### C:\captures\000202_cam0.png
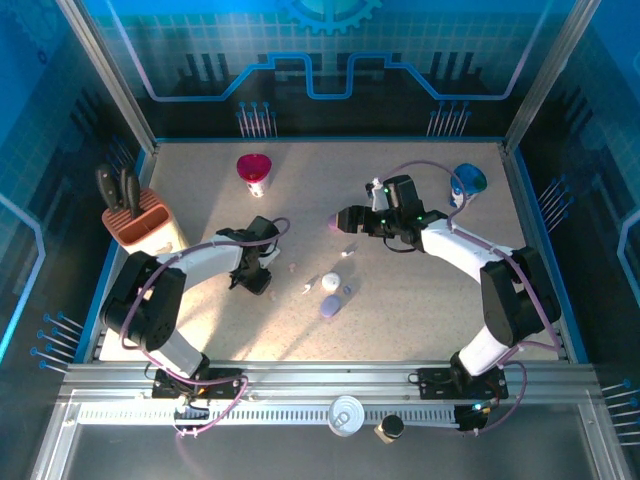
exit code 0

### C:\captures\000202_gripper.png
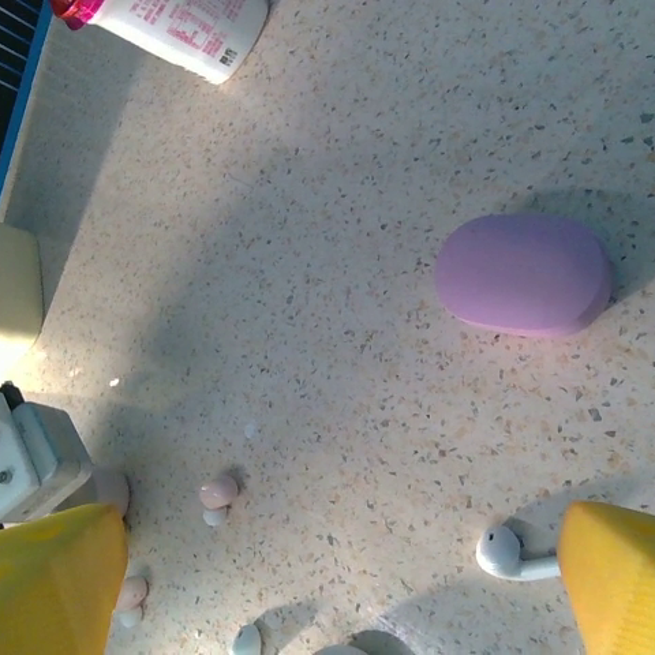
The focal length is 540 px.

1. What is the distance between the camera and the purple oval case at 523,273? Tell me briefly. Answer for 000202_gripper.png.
Close to 17.8 centimeters.
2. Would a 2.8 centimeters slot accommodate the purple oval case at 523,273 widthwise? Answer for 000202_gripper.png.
no
